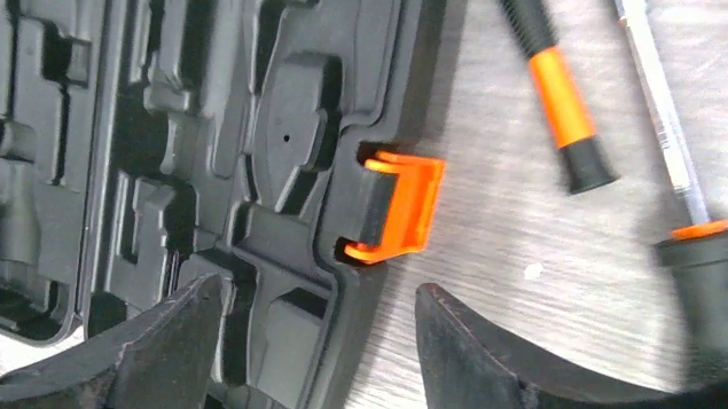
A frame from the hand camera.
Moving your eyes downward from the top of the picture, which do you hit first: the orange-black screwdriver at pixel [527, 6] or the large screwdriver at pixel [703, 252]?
the orange-black screwdriver
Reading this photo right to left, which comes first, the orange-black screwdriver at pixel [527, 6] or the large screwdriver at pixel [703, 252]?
the large screwdriver
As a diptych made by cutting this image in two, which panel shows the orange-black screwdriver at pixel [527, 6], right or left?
right
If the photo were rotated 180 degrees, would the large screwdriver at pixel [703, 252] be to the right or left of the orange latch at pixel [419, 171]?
left
